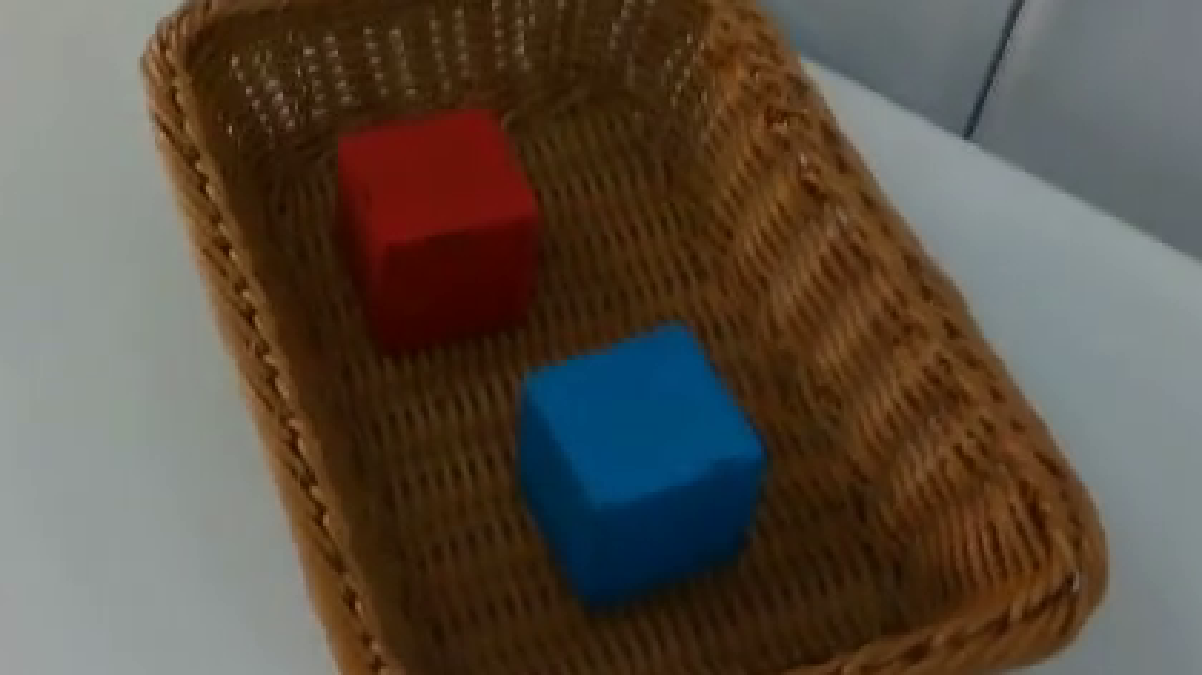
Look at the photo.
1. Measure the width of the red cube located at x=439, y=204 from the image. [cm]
5.9cm
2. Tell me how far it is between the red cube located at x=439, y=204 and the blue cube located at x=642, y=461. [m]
0.105m
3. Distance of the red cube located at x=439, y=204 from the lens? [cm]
50.7cm
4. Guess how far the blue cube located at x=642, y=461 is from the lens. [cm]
45.4cm
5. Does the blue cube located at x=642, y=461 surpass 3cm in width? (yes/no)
yes
